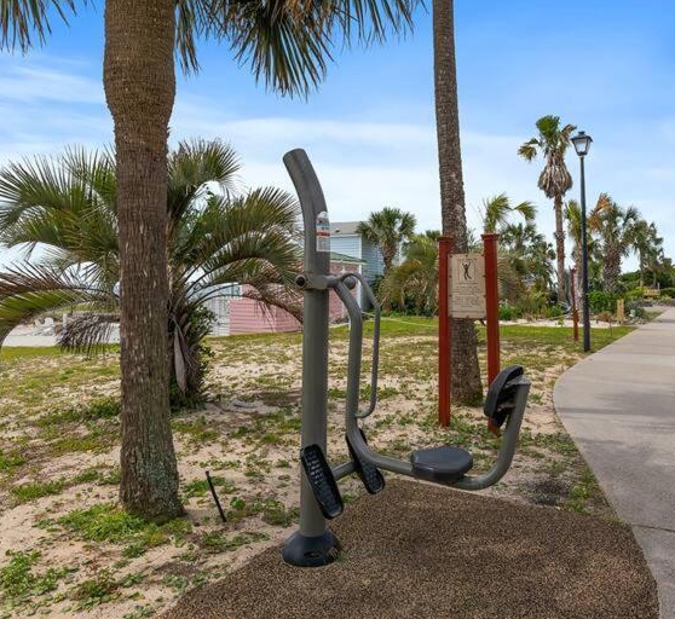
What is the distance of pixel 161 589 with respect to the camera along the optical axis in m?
2.80

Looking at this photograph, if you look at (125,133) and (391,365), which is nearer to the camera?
(125,133)

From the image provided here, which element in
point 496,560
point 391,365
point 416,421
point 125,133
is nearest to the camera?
point 496,560

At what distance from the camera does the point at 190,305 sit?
6974 millimetres

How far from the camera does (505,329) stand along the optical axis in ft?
65.3

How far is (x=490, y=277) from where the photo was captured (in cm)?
589

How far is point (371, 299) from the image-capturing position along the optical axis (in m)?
2.88

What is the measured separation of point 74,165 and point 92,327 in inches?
68.8

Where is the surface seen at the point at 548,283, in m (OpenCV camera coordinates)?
(13.39, -1.63, 35.36)

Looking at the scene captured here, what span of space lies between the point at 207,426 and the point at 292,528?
121 inches

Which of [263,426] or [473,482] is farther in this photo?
[263,426]

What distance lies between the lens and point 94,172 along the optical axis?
6.24 meters

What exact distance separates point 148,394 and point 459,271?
146 inches

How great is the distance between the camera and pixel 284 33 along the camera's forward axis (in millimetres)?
5301

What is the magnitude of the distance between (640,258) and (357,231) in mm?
41034

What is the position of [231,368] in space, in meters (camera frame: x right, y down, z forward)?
(-2.06, 1.16, 11.24)

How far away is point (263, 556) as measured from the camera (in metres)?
3.06

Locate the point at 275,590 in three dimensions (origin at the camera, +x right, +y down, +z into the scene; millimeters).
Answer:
(-294, 1339, 2686)

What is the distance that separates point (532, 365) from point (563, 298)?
21661 mm

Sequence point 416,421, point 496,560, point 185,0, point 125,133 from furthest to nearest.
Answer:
point 416,421
point 185,0
point 125,133
point 496,560

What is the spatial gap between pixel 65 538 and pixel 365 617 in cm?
206

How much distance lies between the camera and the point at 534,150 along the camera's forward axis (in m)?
27.2
